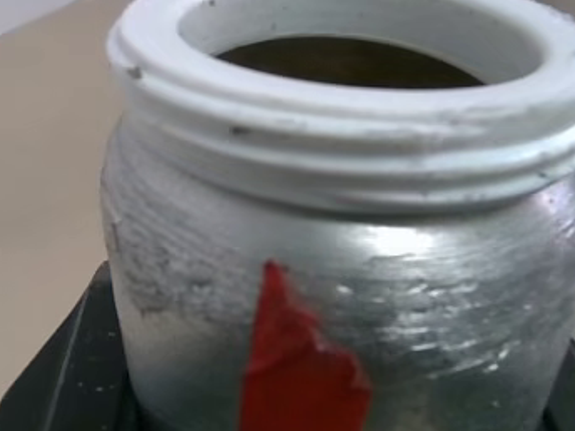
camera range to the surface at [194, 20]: 2.4 inches
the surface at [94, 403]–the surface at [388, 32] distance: 1.8 inches
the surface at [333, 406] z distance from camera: 2.2 inches
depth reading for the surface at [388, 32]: 2.7 inches
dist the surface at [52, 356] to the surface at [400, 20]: 1.9 inches
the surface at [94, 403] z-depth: 2.4 inches
